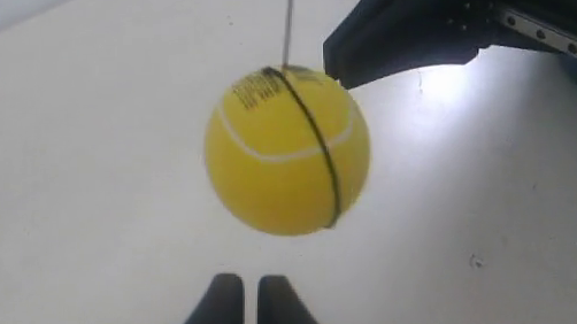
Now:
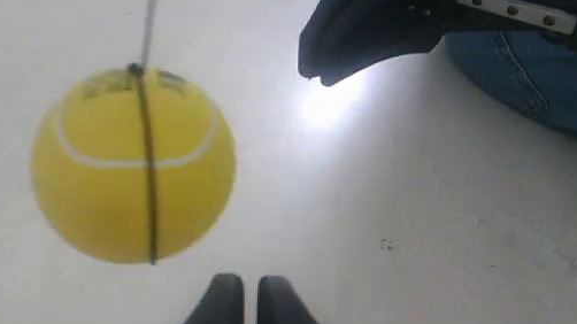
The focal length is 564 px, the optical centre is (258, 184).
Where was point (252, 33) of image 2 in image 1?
hidden
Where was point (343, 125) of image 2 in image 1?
[437, 134]
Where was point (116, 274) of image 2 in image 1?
[208, 273]
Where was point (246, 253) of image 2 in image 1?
[331, 261]
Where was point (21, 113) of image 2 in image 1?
[130, 117]
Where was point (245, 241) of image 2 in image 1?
[330, 249]
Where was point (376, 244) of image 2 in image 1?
[464, 259]
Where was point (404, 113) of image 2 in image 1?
[504, 121]
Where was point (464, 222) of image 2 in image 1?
[564, 241]
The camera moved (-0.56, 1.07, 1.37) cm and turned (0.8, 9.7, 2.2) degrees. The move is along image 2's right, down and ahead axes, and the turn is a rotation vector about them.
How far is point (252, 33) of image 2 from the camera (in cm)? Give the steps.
In image 1: hidden, so can't triangulate
Depth by eye ≈ 60.3 cm
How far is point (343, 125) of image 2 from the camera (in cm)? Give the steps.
In image 1: (437, 134)
Lens distortion: small
Without the rotation = (437, 134) rotated by (-0.8, -9.7, -2.2) degrees = (334, 139)
Disparity in y = 139 − 125 = 14 px
Pixels from centre = 139 − 184 = -45 px
Depth = (focal length × move down − pixels from centre × move ahead) / disparity = (564 × 1.07 − (-45) × 1.37) / 14 = (603.48 − (-61.65)) / 14 = 665.13 / 14 = 47.5 cm
